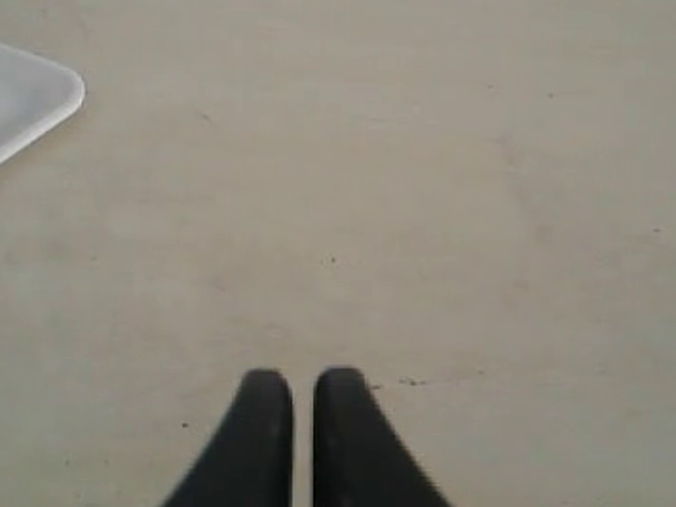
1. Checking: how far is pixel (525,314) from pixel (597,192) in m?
0.106m
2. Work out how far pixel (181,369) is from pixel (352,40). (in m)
0.289m
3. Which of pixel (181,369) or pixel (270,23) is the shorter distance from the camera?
pixel (181,369)
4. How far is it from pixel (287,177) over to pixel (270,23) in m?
0.168m
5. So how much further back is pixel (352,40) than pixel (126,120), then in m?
0.096m
